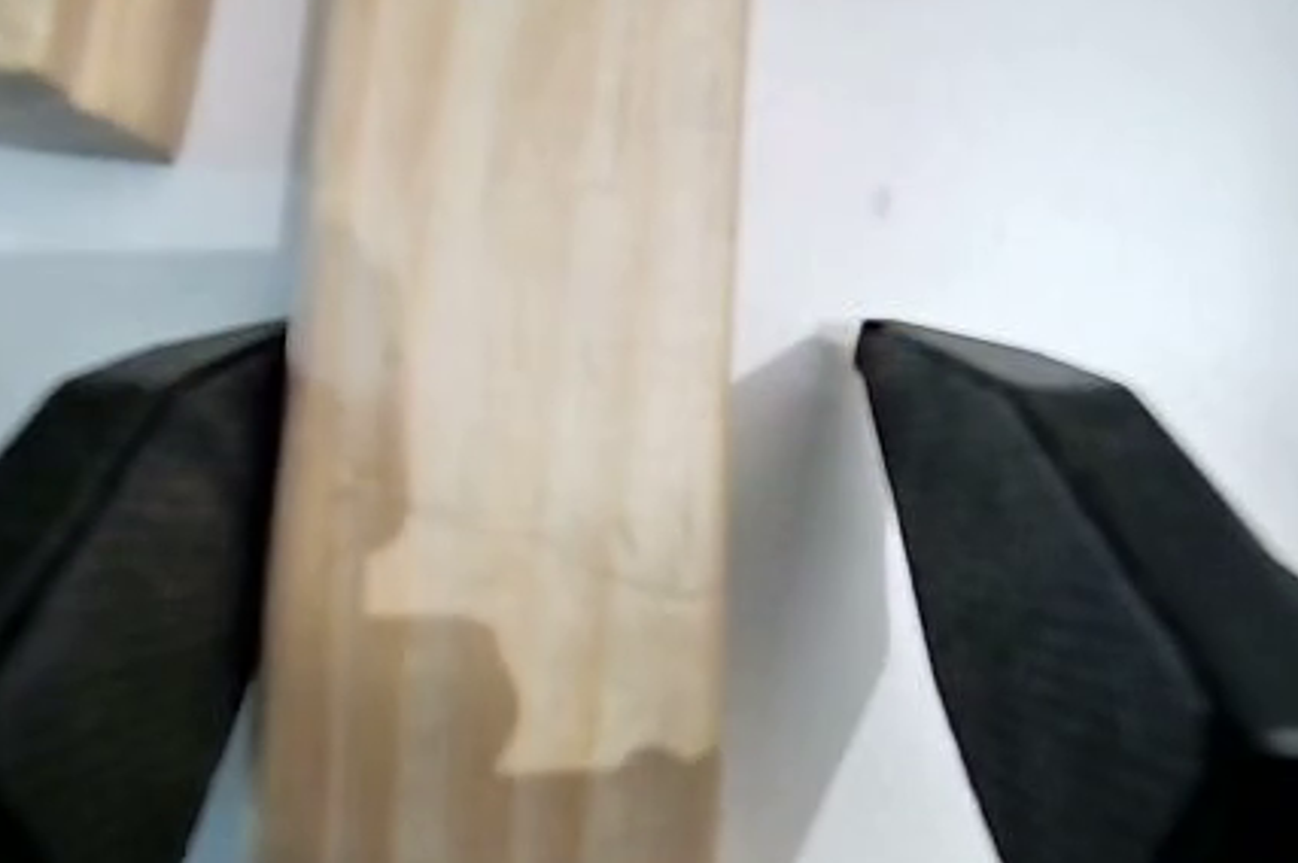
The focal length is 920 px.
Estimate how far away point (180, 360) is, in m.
0.078
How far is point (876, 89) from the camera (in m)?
0.112
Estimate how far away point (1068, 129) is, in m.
0.113
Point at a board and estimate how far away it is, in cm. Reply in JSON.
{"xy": [500, 548], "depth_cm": 8.1}
